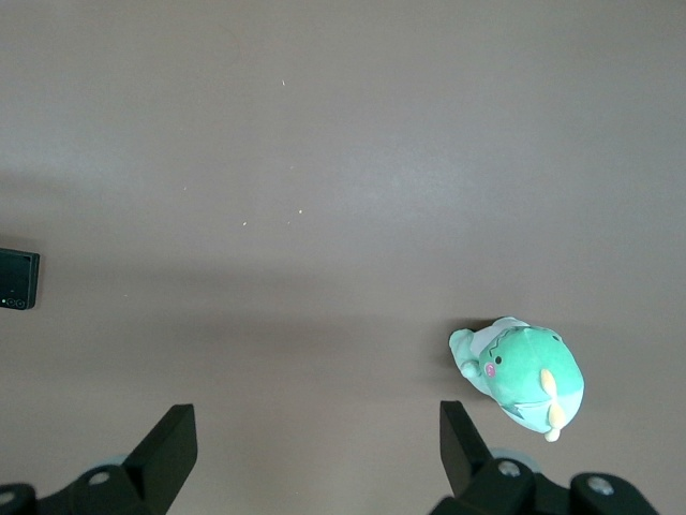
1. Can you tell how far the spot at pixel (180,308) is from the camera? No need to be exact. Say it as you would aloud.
Sixty-one centimetres
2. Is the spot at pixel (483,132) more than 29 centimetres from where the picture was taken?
Yes
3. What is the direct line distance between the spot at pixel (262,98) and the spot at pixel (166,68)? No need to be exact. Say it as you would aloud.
Fourteen centimetres
